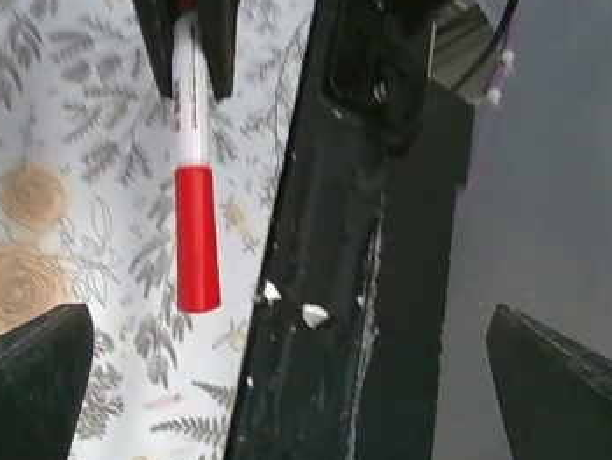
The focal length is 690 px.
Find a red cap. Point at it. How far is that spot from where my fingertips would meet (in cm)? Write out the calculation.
Where the fingertips would meet: pixel (290, 321), depth ≈ 14.9 cm
Red cap: pixel (199, 274), depth ≈ 19.4 cm
Ahead = object depth - fingertip depth = 19.4 - 14.9 = 4.5 cm
Right of the fingertips ≈ -2.6 cm
Down from the fingertips ≈ -0.8 cm
Total distance = √(ahead² + right² + down²) = √(4.5² + (-2.6)² + (-0.8)²) = 5.3 cm
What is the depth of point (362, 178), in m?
0.402
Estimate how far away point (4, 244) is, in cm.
28.8
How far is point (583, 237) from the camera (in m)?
0.498
